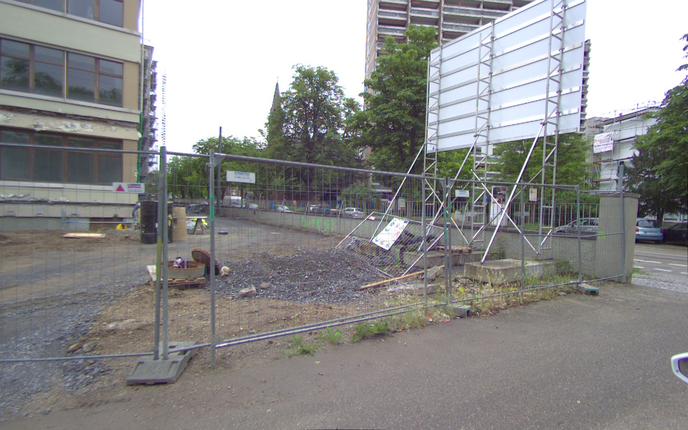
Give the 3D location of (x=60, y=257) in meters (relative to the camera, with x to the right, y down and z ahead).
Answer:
(-7.47, 0.99, 9.19)

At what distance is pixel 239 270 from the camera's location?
21.1 ft

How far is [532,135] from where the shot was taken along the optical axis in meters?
9.19

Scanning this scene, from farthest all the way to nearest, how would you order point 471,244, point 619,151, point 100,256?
point 619,151
point 471,244
point 100,256

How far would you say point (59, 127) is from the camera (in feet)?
59.7

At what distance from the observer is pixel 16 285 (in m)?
6.23

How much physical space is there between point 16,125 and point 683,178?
127 ft

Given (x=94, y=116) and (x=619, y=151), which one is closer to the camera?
(x=94, y=116)

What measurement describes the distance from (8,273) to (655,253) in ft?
70.0

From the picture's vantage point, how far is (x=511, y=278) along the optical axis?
24.1 feet

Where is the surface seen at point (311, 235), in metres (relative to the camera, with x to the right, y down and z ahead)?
(-1.81, 0.87, 18.16)

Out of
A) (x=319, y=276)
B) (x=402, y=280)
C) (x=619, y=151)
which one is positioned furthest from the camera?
(x=619, y=151)

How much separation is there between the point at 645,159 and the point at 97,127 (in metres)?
36.5

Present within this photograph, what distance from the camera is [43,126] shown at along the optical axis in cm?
1786

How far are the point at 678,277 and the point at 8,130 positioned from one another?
2796cm

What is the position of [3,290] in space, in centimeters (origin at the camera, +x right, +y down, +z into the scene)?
(-578, 118, 595)

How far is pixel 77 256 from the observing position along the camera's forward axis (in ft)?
30.4

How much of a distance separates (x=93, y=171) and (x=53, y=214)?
2844 millimetres

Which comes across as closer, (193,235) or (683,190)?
(193,235)

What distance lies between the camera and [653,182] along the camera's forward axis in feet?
83.0

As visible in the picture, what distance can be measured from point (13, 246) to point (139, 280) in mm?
6720

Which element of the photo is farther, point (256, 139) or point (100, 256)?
point (256, 139)

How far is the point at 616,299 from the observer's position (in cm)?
624
